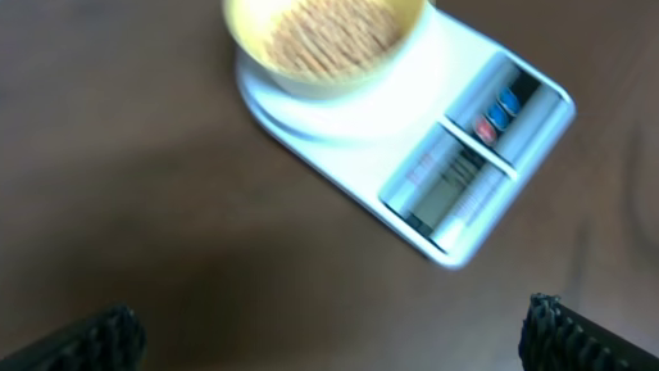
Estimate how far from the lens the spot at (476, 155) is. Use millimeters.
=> About 266 mm.
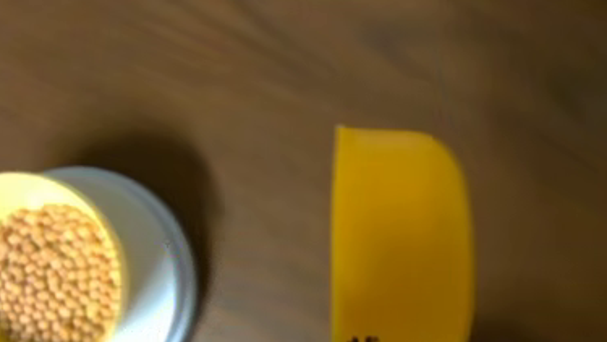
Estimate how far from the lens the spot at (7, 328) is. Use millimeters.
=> About 305 mm.
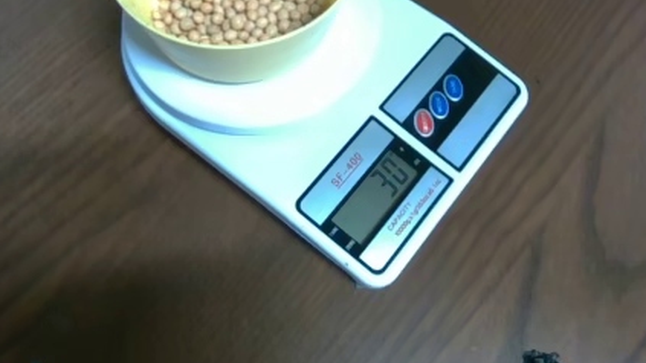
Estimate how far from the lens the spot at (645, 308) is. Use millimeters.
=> About 260 mm.
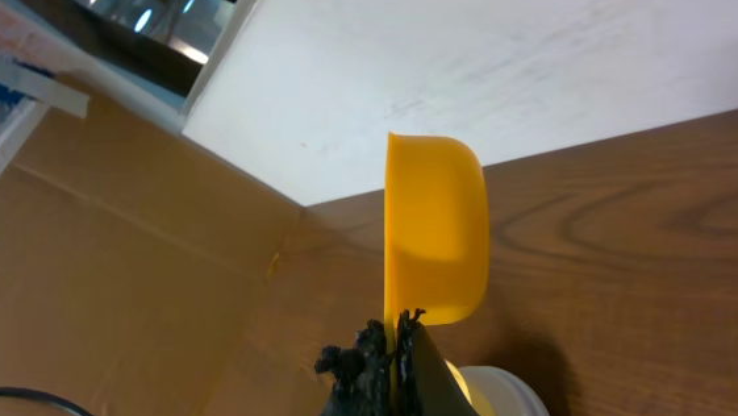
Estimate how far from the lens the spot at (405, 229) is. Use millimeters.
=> About 107 mm.
